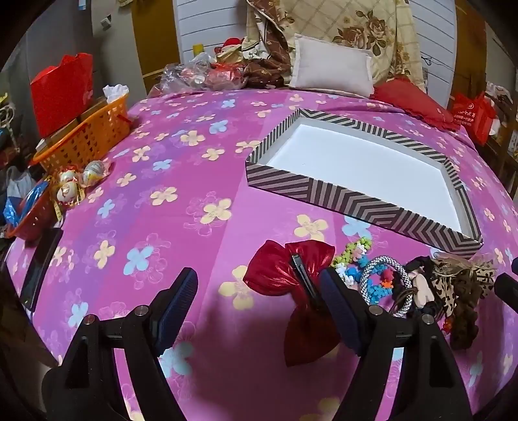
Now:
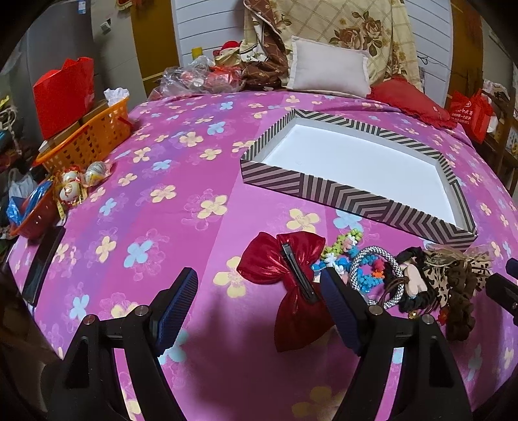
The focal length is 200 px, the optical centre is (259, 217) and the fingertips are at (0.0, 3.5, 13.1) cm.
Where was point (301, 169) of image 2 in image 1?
[309, 174]
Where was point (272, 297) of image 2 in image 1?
[280, 309]
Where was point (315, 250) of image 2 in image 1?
[325, 260]
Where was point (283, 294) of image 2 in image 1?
[293, 307]
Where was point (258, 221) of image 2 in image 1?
[265, 228]
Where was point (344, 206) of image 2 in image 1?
[353, 213]
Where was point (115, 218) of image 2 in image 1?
[114, 221]
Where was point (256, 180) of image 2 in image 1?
[262, 184]
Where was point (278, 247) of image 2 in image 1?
[287, 257]
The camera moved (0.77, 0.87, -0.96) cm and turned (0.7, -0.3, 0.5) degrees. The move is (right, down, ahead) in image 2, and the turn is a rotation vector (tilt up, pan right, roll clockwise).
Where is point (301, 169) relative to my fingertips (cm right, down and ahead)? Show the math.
Match in image 1: (309, 174)
Lens distortion: small
Without the rotation = (309, 174) rotated by (-0.7, 0.3, -0.5) degrees = (310, 176)
Disparity in x = 310 - 301 = 9 px, too small to triangulate
Estimated depth ≈ 27.0 cm
Right of the camera ≈ 5.9 cm
Down from the camera ≈ -6.7 cm
Offset = (right, down, depth) - fingertips = (5.9, -6.7, 27.0) - (0.0, 3.5, 13.1) = (5.9, -10.2, 13.9) cm
Would closing now pinch that exact spot? no
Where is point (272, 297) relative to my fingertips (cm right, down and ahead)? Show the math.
Match in image 1: (280, 309)
Lens distortion: too large to triangulate
Estimated depth ≈ 15.8 cm
Right of the camera ≈ 1.1 cm
Down from the camera ≈ 6.7 cm
Offset = (right, down, depth) - fingertips = (1.1, 6.7, 15.8) - (0.0, 3.5, 13.1) = (1.1, 3.2, 2.7) cm
Would closing now pinch that exact spot? no
